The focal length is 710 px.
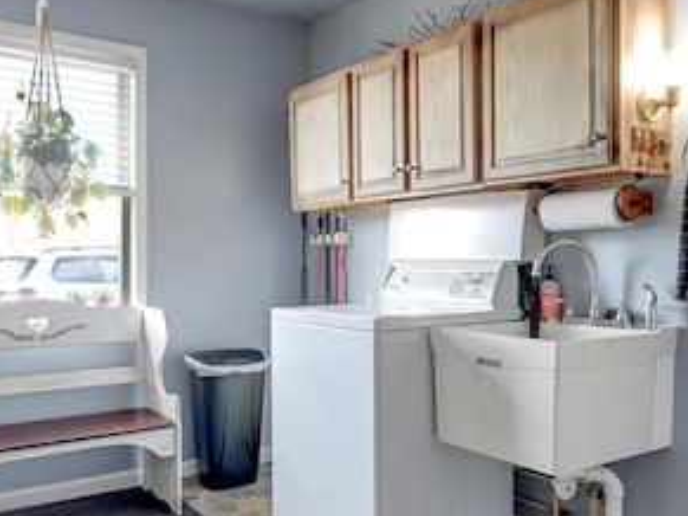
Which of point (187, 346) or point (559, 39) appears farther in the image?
point (187, 346)

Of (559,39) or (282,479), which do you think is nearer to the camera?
(559,39)

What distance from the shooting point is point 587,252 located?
2647 mm

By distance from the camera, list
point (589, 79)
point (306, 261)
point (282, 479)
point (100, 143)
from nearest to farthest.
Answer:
point (589, 79), point (282, 479), point (100, 143), point (306, 261)

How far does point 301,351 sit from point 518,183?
1.02m

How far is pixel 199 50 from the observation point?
147 inches

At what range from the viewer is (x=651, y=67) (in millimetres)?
2327

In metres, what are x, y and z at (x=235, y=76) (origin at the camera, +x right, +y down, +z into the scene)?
(-0.60, -0.98, 3.87)

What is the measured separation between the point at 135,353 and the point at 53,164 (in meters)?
1.21

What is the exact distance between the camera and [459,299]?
277cm

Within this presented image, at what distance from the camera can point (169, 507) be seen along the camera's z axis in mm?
3184

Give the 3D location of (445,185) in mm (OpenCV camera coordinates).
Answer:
(393, -279, 2806)

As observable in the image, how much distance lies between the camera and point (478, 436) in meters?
2.32

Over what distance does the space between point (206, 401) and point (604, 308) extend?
1929mm

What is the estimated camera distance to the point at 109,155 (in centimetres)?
350

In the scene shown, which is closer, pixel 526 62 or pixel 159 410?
pixel 526 62

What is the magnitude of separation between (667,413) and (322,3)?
267 cm

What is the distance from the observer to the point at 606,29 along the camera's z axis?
223 cm

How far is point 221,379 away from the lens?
3.47m

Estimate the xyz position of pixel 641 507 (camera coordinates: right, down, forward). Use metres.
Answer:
(1.03, 0.87, 2.47)

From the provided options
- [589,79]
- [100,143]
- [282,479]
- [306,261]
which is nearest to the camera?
[589,79]

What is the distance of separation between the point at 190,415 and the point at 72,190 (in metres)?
1.55

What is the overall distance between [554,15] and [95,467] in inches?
111
